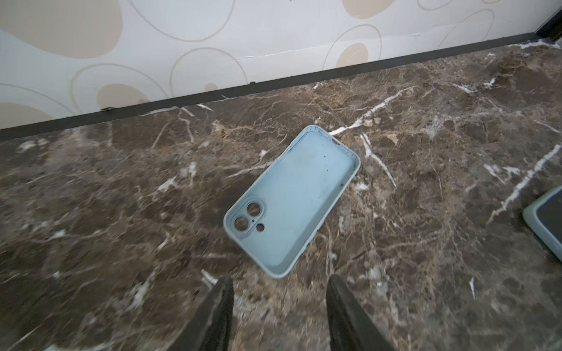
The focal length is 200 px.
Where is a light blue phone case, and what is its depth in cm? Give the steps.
Position in the image: (297, 190)
Edge pixels: (248, 254), (338, 141)
Apparent size = sqrt((338 - 248)^2 + (254 - 141)^2) = 144 px
Real size: about 15.1 cm
Depth = focal length * real size / apparent size = 200 * 15.1 / 144 = 21.0 cm
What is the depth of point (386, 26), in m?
0.287
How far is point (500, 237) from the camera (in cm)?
20.2
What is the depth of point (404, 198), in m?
0.212
